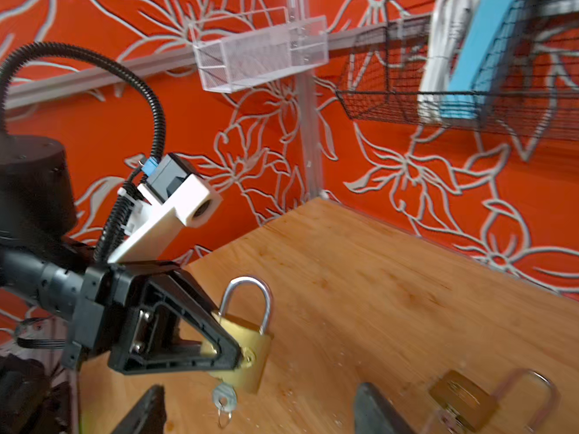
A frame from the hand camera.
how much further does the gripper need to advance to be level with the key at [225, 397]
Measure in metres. 0.075 metres
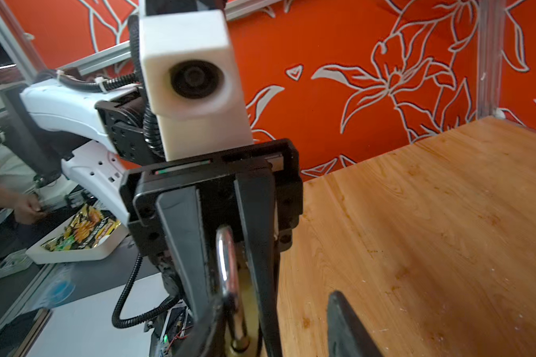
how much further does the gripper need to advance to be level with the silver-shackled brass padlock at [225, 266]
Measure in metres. 0.011 metres
